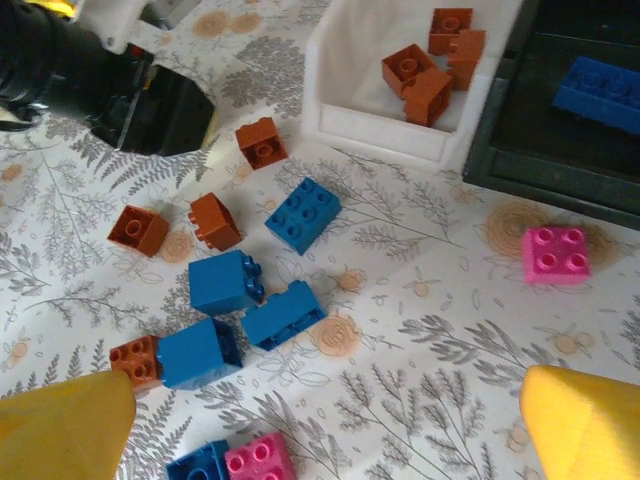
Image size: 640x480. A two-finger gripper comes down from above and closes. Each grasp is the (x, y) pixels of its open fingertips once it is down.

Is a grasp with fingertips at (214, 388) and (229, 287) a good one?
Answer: No

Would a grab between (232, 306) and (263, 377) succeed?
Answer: No

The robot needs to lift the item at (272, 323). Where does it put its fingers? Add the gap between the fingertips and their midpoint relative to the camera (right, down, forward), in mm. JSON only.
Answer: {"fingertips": [[268, 371], [299, 270]], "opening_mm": 69, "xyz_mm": [-26, 53, 263]}

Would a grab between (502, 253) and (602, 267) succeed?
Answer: Yes

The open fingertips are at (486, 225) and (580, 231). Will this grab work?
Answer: No

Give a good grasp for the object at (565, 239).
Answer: [[506, 257], [597, 258]]

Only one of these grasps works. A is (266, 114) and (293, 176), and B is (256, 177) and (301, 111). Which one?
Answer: A

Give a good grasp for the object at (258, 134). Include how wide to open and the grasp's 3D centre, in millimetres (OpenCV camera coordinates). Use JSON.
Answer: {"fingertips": [[237, 157], [295, 140]], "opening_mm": 50, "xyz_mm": [-47, -74, 322]}

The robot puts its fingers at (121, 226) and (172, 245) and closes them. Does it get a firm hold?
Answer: Yes

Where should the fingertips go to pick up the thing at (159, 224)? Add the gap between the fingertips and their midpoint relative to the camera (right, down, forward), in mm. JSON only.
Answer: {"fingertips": [[112, 219], [178, 260]], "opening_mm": 79, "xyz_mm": [-144, -1, 313]}

